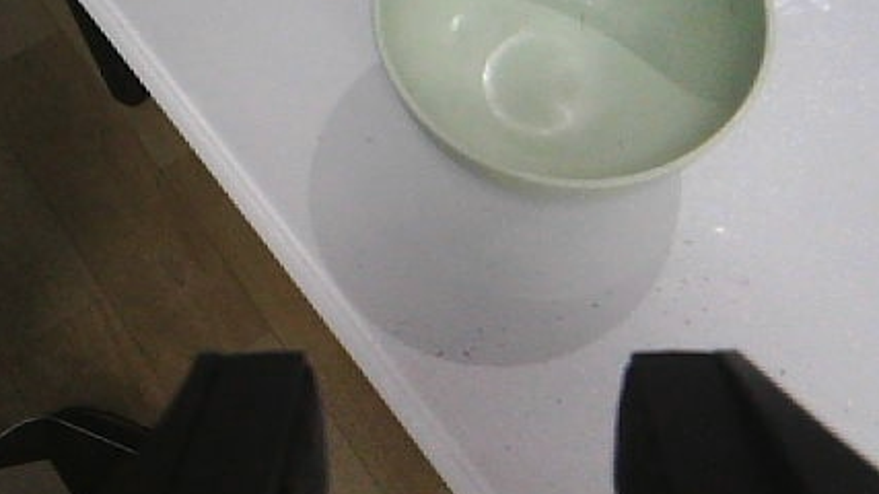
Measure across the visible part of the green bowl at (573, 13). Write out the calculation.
Physical size: about 12.9 cm
Edge pixels: (375, 19), (766, 19)
Size in the image = 766 - 375 = 391 px
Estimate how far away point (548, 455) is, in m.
0.335
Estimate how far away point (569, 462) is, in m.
0.334
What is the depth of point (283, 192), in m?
0.371
